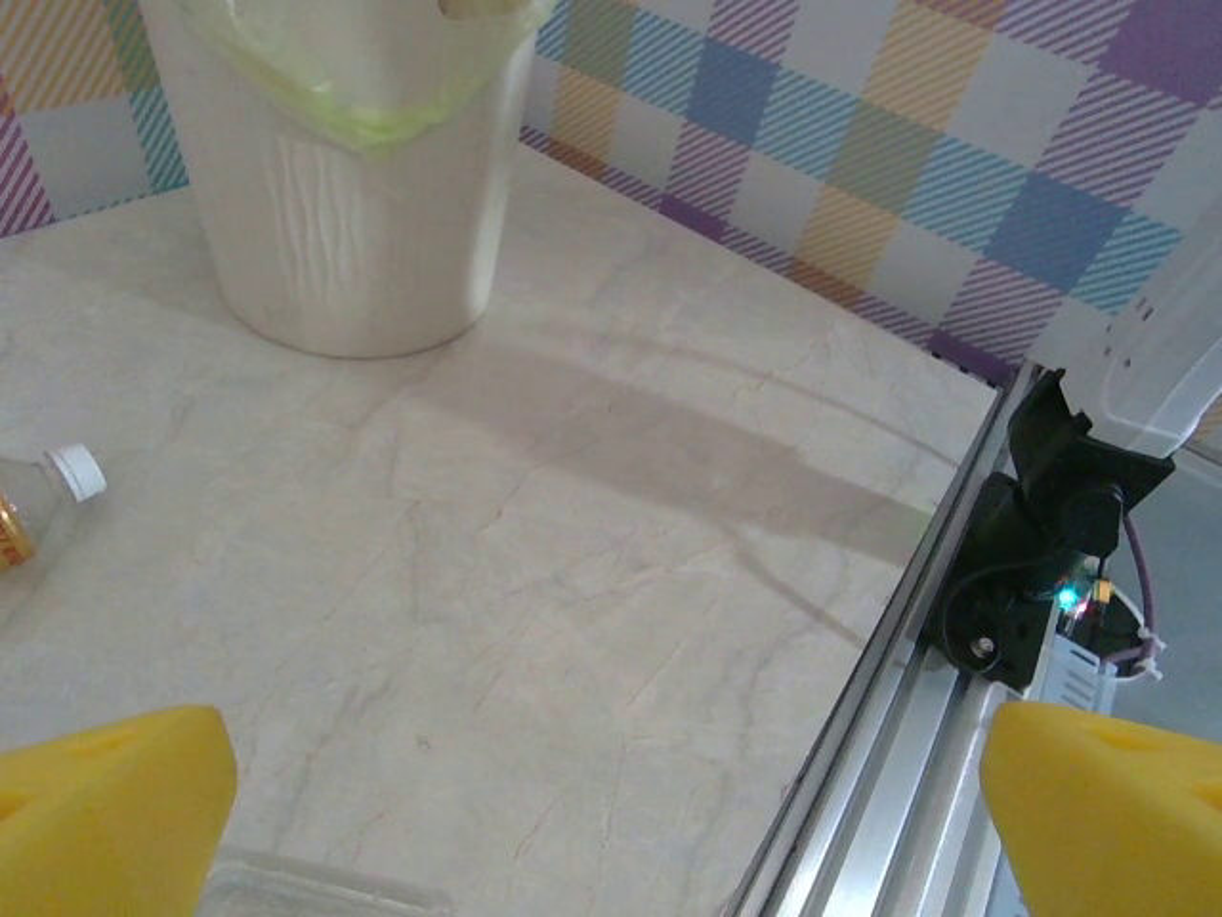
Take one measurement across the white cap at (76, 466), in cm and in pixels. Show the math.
Real size ≈ 2.9 cm
Edge pixels: (65, 447), (94, 494)
Size in pixels = √((94 − 65)² + (494 − 447)²) = 55 px
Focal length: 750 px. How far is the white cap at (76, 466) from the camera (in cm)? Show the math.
Depth = focal length × real size ÷ size in pixels = 750 × 2.9 ÷ 55 = 39.5 cm
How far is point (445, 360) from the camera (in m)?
0.588
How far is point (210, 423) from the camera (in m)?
0.498
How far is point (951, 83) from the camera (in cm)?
67.6
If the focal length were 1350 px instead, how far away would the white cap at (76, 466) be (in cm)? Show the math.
Depth = focal length × real size ÷ size in pixels = 1350 × 2.9 ÷ 55 = 71.2 cm
